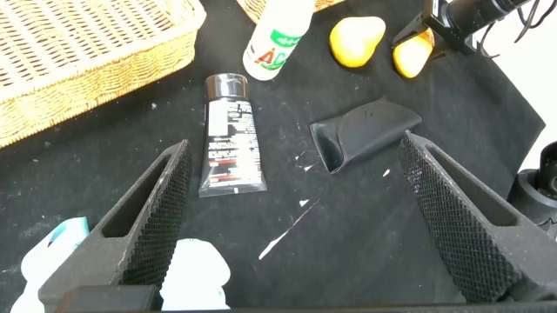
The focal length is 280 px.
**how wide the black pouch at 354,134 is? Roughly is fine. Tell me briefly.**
Something like 7 centimeters.

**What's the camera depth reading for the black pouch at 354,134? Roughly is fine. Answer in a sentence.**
The camera is 37 centimeters from the black pouch at 354,134.

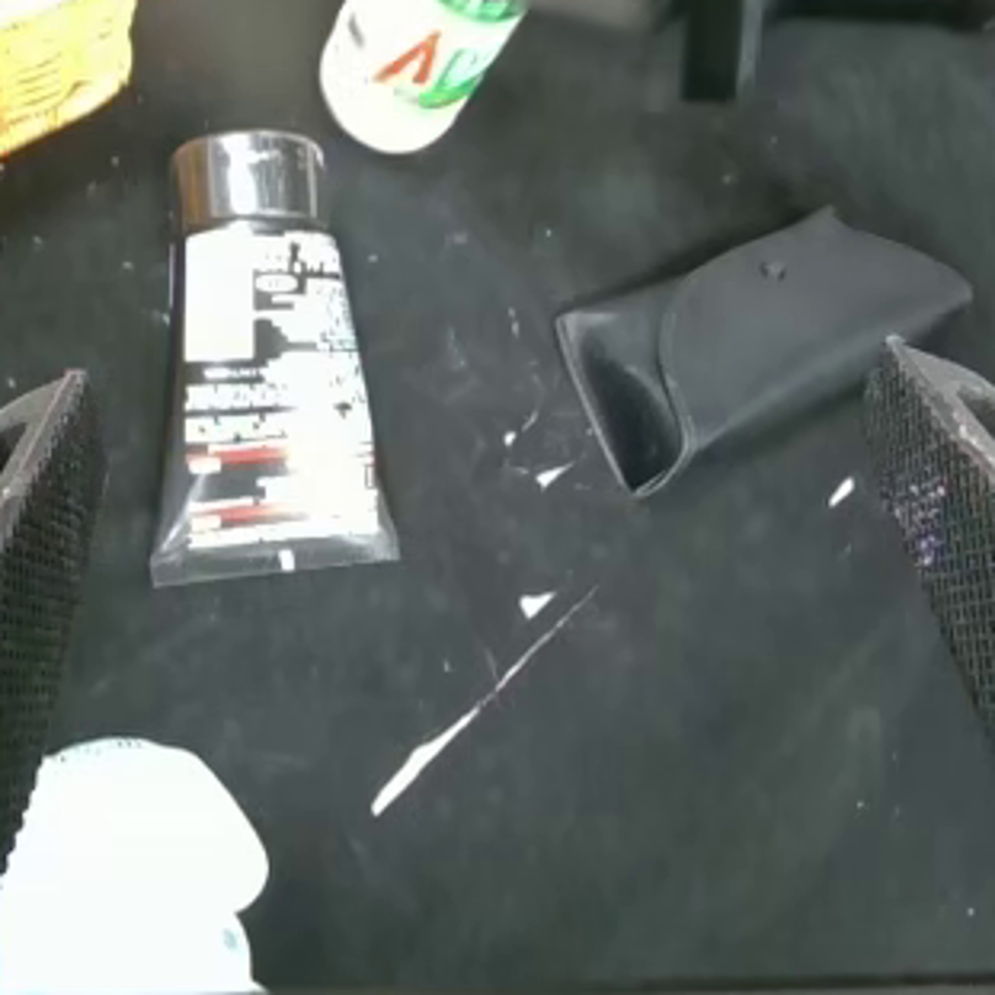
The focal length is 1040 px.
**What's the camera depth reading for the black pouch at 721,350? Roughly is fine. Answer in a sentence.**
The camera is 37 centimeters from the black pouch at 721,350.

